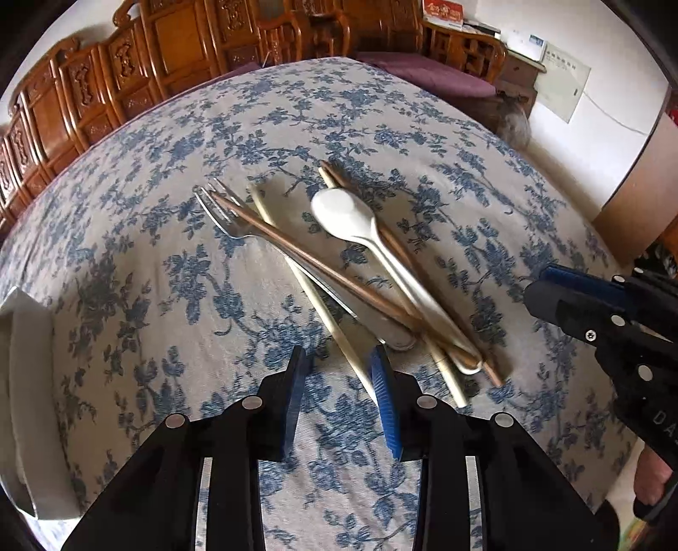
1. I'd like the distance from the camera to pixel <137, 299>. In centimeters, please. Just the number.
14
2. Guess how far pixel <480, 210> is from the lens. In centimeters, please. Just the number.
18
3. Find the distance between pixel <130, 279> and the camera. In centimeters, please. Just the number.
15
4. Give the range difference of pixel <467, 402> relative to pixel <437, 491>. In centimeters, please. Just the number.
7
5. Depth to pixel <296, 340>, please. In centimeters, please. Just the number.
13
